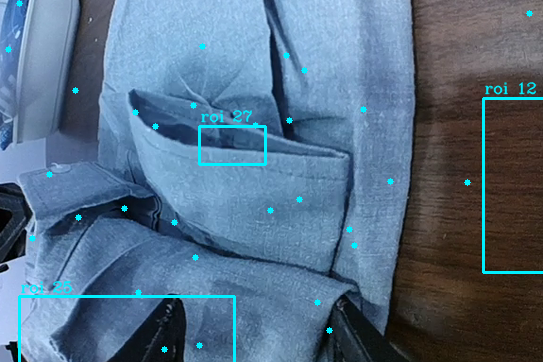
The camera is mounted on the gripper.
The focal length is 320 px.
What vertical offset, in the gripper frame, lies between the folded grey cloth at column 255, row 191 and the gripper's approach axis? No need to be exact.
3 cm up
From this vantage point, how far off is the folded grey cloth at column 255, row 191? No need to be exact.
10 cm
